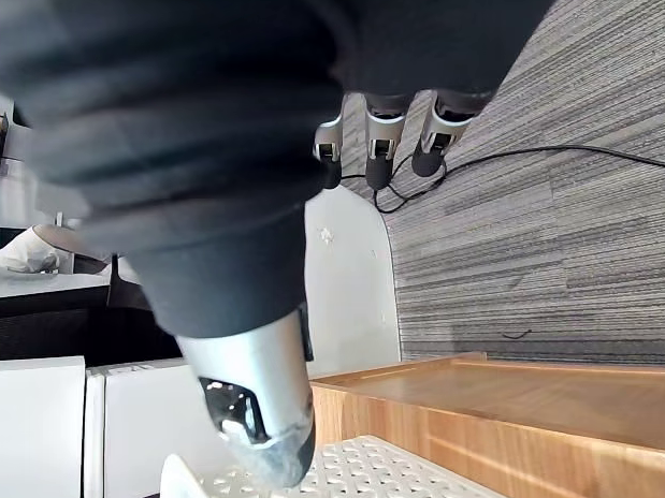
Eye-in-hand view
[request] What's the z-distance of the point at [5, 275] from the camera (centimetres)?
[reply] 85.6
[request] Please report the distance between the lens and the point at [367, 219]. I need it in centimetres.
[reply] 79.4
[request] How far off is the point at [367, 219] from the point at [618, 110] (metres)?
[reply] 0.473
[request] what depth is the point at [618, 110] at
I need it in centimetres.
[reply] 49.3
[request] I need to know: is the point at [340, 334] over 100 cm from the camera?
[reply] no
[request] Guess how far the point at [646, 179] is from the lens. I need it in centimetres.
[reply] 45.9
